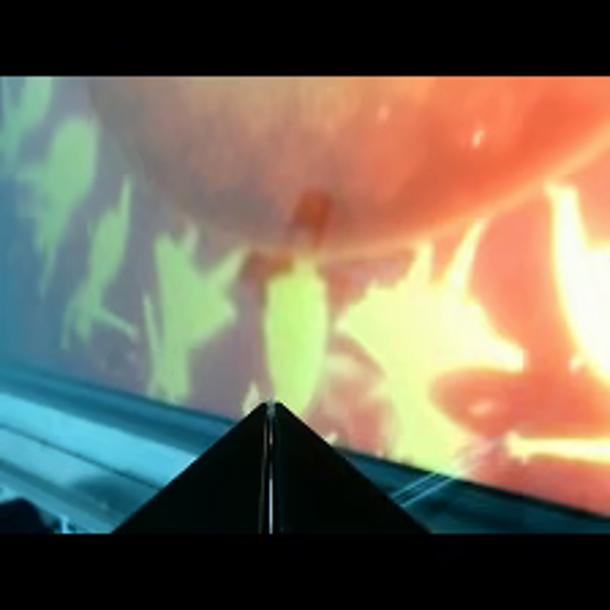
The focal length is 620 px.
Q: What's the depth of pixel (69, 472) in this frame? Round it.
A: 64 cm.
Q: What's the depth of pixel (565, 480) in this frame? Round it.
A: 32 cm.
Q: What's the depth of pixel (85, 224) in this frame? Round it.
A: 58 cm.
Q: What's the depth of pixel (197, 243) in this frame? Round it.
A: 48 cm.
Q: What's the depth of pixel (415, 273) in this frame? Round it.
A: 36 cm.
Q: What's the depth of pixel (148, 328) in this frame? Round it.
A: 54 cm.
